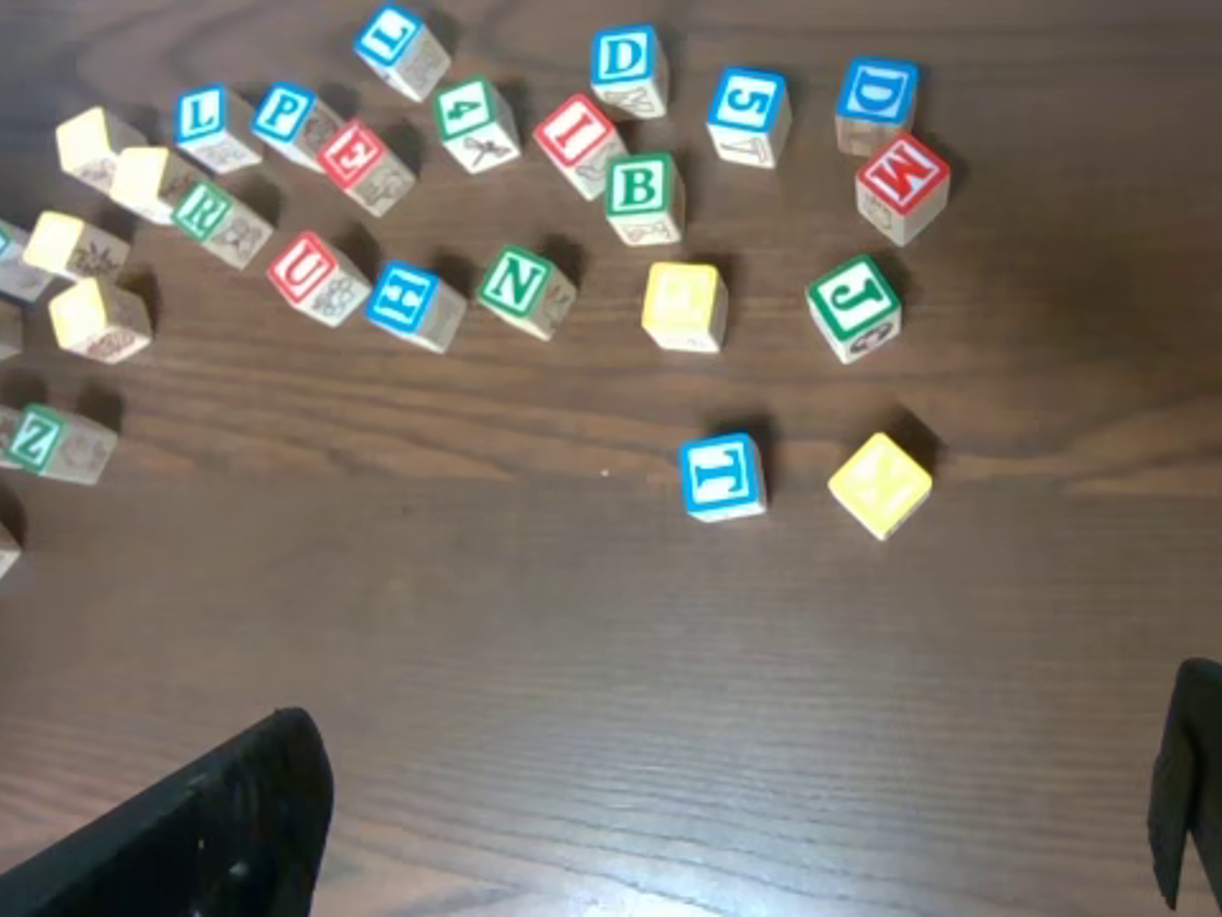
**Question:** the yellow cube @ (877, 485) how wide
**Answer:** About 32 millimeters, judging by the image.

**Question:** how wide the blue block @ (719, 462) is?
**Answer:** It measures about 32 millimeters.

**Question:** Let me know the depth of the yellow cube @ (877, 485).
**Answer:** Around 327 millimeters.

